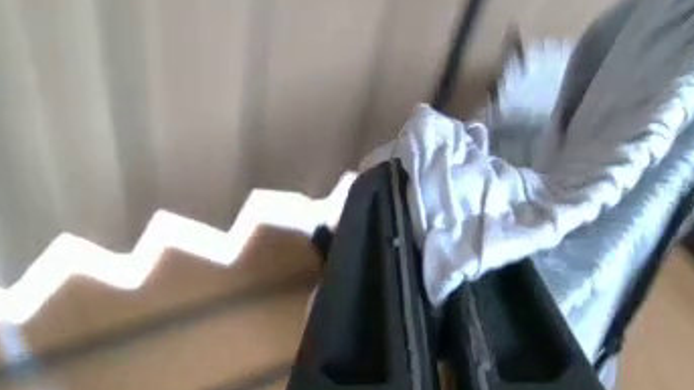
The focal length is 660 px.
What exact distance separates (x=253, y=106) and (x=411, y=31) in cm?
28.2

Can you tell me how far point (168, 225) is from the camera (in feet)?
3.843

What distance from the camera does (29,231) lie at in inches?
40.80

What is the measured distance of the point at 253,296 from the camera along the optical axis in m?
1.168

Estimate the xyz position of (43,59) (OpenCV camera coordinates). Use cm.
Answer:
(-38.7, -17.3, 84.7)

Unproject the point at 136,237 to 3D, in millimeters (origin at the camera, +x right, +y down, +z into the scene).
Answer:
(-361, 73, 1132)

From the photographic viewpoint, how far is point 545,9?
1.201 metres

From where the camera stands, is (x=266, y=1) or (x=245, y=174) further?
(x=245, y=174)

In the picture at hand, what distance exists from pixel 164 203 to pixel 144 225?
5.3cm

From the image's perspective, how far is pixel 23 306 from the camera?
107.6cm

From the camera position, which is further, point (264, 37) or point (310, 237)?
point (310, 237)

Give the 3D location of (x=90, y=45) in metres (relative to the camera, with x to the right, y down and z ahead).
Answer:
(-0.325, -0.189, 0.840)

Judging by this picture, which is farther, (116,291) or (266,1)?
(116,291)

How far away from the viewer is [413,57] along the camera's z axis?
1.113 m

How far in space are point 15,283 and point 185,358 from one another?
0.302 meters

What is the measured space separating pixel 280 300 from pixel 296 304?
1.18 inches

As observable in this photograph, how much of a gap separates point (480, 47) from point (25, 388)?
0.938m

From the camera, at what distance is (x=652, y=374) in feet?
4.135

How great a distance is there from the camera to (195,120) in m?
1.012

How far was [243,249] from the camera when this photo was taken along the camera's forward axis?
122.8cm

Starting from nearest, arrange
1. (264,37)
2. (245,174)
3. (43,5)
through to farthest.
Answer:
1. (43,5)
2. (264,37)
3. (245,174)

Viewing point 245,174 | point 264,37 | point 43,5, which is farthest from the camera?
point 245,174

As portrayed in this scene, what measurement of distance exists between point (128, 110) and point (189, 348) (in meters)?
0.402
